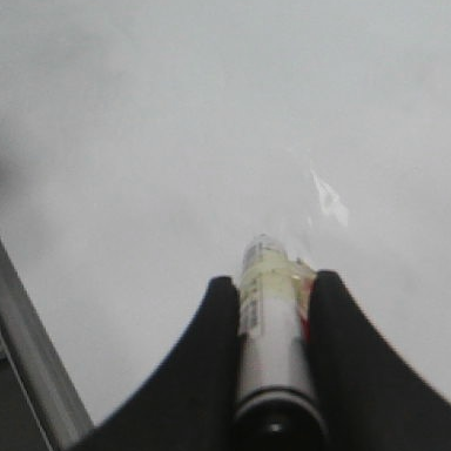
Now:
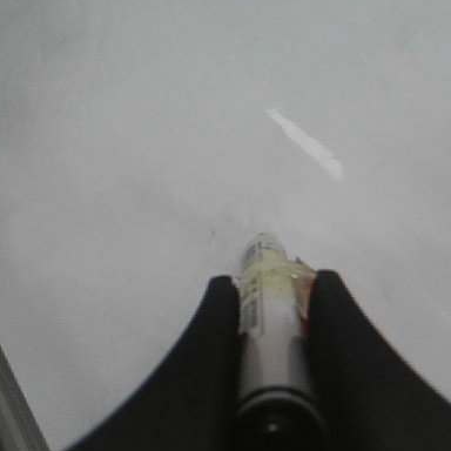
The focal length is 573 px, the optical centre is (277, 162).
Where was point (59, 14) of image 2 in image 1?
[111, 54]
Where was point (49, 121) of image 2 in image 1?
[101, 145]
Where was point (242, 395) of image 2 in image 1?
on the gripper
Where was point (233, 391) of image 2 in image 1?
on the gripper
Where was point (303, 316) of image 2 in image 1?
on the gripper
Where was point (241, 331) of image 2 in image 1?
on the gripper
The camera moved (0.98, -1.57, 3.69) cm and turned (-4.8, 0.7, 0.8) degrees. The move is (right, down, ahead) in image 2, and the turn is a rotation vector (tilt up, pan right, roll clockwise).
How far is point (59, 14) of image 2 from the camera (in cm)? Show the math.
In image 1: (111, 54)
Lens distortion: small
With the camera's turn undone = (111, 54) rotated by (4.8, -0.7, -0.8) degrees = (98, 5)
Shift in x = 98 - 59 = 39 px
Pixels from centre = 98 - 277 = -179 px
Depth = (focal length × move right - pixels from centre × move ahead) / shift = (573 × 0.98 - (-179) × 3.69) / 39 = (561.54 - (-660.51)) / 39 = 1222.05 / 39 = 31.3 cm
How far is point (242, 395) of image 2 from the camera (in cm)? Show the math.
In image 1: it moves with the camera, so can't triangulate
Depth by eye ≈ 8.5 cm
